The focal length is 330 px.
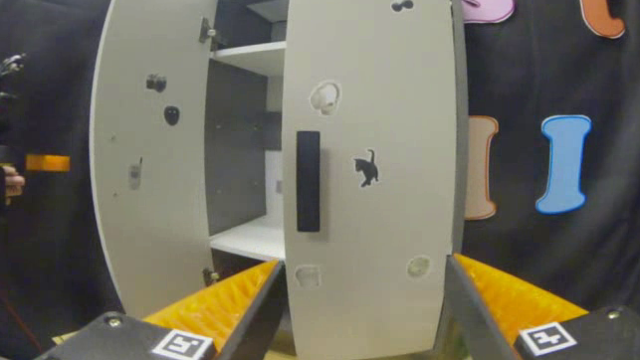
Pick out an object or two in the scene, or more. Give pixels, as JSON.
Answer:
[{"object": "black vertical handle", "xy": [309, 181]}]

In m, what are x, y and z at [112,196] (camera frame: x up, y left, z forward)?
(-0.046, 0.343, 0.449)

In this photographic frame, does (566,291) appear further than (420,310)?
Yes

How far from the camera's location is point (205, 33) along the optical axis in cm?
59.2

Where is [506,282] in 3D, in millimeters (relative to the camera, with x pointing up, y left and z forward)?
(-56, -79, 118)

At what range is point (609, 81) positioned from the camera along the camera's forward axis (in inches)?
23.52

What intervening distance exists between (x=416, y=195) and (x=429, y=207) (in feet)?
0.10

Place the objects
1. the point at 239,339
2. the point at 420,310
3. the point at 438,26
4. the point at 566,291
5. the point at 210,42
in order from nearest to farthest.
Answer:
the point at 239,339 < the point at 438,26 < the point at 420,310 < the point at 210,42 < the point at 566,291

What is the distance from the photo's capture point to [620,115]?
60.5 cm

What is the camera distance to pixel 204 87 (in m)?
0.63

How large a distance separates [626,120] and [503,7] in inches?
21.75

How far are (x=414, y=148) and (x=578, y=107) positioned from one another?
0.65 meters

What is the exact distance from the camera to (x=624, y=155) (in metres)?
0.62

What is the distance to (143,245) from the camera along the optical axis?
0.52 meters

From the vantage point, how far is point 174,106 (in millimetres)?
561

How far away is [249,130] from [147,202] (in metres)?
0.39

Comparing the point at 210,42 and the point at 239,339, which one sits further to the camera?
the point at 210,42

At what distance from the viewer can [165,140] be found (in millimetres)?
557
